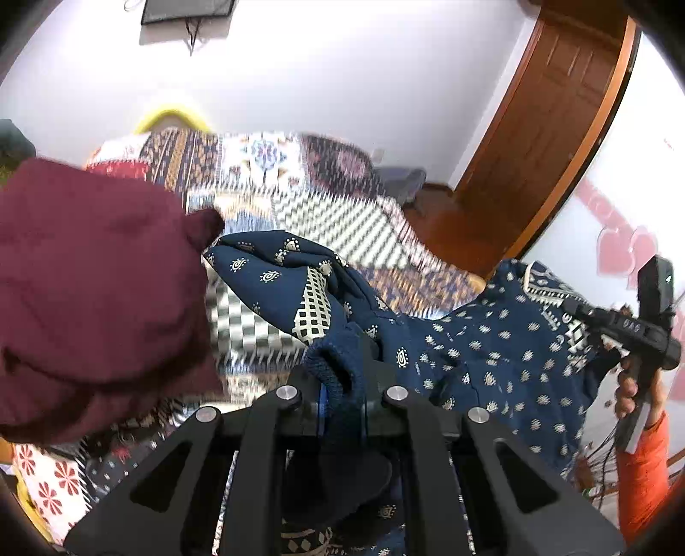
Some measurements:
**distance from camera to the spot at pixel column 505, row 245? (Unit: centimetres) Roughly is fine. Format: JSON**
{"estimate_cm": 169}

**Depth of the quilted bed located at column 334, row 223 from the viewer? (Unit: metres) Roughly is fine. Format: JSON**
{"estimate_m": 0.51}

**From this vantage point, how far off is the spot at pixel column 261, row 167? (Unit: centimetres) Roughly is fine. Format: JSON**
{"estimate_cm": 49}

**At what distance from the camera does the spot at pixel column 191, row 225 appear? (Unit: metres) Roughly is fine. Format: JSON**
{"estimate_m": 0.19}

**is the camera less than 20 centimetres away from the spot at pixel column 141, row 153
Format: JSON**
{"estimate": false}

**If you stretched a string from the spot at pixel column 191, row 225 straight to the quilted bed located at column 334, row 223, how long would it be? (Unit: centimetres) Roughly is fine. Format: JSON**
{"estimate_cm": 35}

